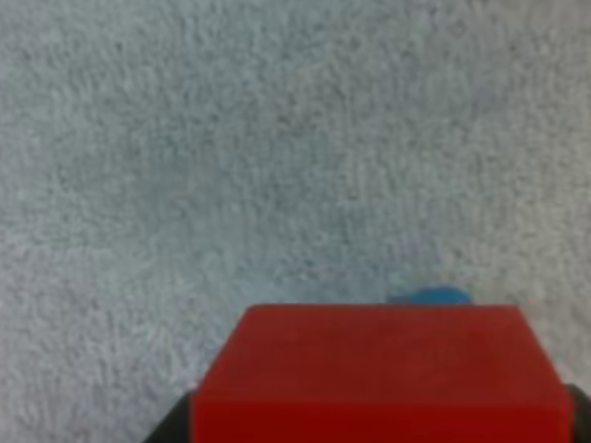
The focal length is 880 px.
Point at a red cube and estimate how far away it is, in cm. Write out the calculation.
Pixel: (346, 419)
Endpoints: (192, 419), (571, 419)
Size in pixels = 571 - 192 = 379 px
Actual size ≈ 3.7 cm
Depth = focal length × actual size / size in pixels = 880 × 3.7 / 379 = 8.6 cm
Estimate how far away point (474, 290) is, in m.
0.19
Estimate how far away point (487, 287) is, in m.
0.19
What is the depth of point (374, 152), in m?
0.19
